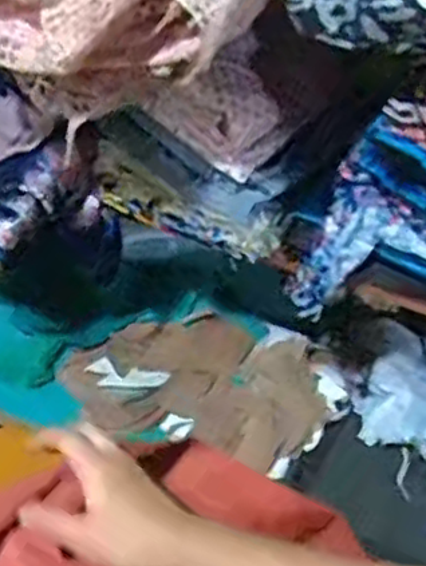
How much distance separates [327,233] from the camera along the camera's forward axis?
0.731 meters

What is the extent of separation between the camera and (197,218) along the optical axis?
31.46 inches

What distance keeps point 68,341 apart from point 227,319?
20.4 centimetres

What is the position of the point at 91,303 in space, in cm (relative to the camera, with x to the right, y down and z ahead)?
(-15.9, 2.8, 110.3)

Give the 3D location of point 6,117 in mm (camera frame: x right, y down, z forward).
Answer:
(-199, -157, 828)

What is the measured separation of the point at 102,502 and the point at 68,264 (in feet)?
1.950

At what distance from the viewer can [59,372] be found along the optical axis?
1020mm

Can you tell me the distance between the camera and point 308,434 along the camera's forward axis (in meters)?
0.926

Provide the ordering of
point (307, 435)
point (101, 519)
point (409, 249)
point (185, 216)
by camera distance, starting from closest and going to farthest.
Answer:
point (101, 519), point (409, 249), point (185, 216), point (307, 435)

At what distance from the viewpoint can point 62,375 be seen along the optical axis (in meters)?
1.020

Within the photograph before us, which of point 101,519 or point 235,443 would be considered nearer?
point 101,519

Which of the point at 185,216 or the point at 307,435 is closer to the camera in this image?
the point at 185,216

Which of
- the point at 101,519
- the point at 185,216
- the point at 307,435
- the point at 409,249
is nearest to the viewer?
the point at 101,519

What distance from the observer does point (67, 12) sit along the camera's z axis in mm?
552

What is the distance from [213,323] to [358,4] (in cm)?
57.0

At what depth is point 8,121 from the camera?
2.714ft

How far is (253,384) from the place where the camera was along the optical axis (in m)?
0.982

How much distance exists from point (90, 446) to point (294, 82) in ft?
1.519

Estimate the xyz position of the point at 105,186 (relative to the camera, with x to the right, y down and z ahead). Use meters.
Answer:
(-0.105, -0.092, 0.831)

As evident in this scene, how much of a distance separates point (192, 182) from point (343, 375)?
0.312 meters

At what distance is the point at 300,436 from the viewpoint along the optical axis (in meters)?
0.925

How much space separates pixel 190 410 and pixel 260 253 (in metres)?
0.261
